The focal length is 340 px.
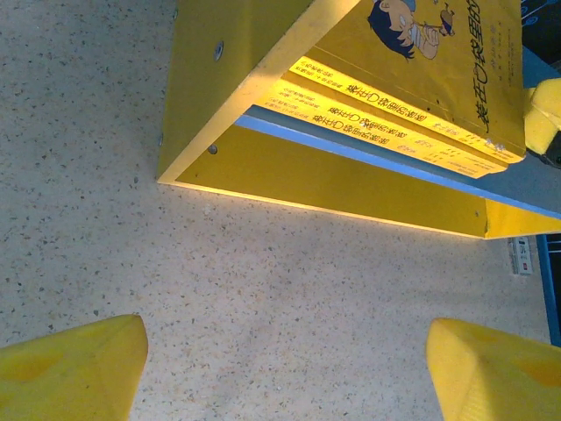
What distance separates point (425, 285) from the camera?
44.4cm

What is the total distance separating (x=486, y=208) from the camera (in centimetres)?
53.5

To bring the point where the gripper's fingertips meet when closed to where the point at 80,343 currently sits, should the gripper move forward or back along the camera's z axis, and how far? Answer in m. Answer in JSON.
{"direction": "back", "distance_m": 0.020}

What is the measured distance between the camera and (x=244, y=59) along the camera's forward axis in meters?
0.147

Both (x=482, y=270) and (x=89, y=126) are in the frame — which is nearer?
(x=89, y=126)

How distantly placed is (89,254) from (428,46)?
267 mm

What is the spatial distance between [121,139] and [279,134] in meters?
0.155

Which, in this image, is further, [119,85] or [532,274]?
[532,274]

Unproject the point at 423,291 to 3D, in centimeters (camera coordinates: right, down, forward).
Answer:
(18.6, 10.6, 44.0)

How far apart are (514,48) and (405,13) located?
0.427 feet

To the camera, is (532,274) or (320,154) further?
(532,274)

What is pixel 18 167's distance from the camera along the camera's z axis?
0.237 metres

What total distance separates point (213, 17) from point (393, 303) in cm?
35.1

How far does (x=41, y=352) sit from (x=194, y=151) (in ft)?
0.532

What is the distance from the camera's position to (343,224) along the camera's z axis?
38.7 centimetres

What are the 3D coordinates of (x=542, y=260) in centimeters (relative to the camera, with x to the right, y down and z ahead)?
(50.1, 9.7, 64.5)

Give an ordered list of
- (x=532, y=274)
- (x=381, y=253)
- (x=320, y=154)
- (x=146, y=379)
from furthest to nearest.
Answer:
(x=532, y=274), (x=381, y=253), (x=320, y=154), (x=146, y=379)

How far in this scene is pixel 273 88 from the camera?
15.9cm

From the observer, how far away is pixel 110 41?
0.287 meters

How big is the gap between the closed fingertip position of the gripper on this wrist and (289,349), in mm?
250

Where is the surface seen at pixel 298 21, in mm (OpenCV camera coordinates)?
(6, -61, 110)

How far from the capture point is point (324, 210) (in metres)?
0.371

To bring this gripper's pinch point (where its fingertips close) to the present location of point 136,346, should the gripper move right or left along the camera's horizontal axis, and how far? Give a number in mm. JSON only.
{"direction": "left", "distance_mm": 39}

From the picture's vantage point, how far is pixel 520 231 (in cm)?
49.2

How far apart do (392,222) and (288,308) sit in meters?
0.179

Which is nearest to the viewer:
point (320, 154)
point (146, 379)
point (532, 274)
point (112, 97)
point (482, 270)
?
point (146, 379)

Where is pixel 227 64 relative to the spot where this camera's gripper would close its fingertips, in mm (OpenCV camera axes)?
(-27, -105, 72)
